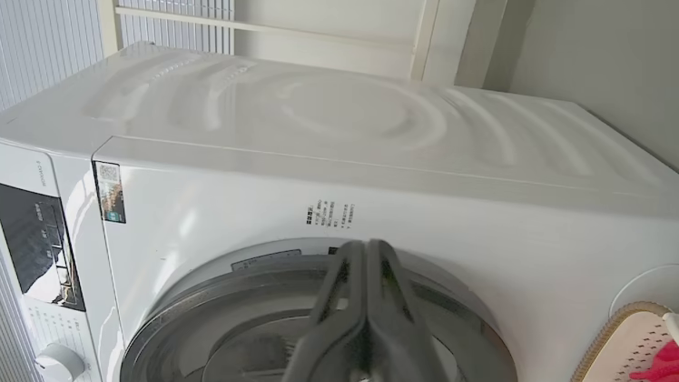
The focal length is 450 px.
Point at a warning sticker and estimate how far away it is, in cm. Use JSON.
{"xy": [329, 215], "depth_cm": 45.0}
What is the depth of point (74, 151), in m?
0.41
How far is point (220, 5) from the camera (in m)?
1.29
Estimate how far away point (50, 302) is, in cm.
50.6
